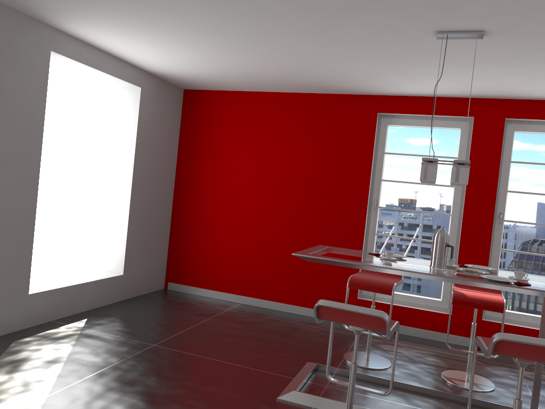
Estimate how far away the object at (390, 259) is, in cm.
339.3
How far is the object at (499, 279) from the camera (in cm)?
288.6
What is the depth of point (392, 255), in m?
3.58
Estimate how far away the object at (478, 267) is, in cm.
339.6
